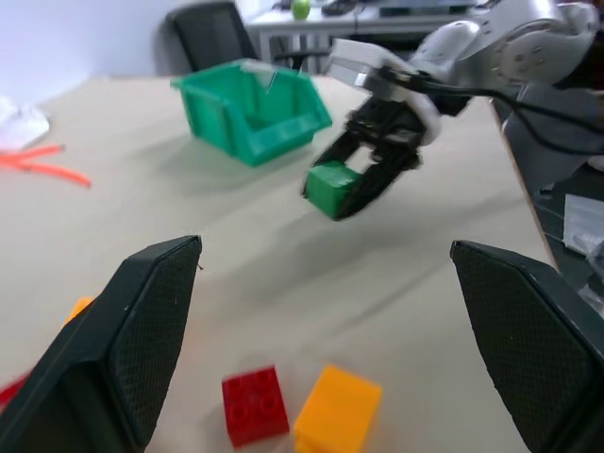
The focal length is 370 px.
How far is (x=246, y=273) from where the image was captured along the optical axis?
0.962 feet

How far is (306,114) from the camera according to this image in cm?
47.2

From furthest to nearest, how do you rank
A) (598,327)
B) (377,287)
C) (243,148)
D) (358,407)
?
(243,148), (377,287), (358,407), (598,327)

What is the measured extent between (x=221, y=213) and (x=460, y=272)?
29.8 cm

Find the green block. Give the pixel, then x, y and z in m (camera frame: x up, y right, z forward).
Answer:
(332,187), at (0.033, 0.025, 0.304)

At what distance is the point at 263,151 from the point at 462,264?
0.360 metres

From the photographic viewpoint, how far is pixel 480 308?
0.087 m

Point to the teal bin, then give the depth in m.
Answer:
(250,108), 0.548 m

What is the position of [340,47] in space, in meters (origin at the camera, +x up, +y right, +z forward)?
(0.132, 0.028, 0.271)

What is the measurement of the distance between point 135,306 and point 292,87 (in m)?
0.472

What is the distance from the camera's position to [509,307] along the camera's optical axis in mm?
76

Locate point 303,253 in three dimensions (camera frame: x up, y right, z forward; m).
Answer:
(-0.021, 0.001, 0.305)

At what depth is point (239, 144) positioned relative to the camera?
0.444 metres

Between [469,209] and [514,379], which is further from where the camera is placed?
[469,209]

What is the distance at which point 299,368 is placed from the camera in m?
0.220

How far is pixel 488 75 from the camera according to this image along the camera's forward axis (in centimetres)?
29.1

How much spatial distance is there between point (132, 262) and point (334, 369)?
0.142 metres

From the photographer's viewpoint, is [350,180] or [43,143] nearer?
[350,180]

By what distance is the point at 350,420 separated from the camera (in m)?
0.170
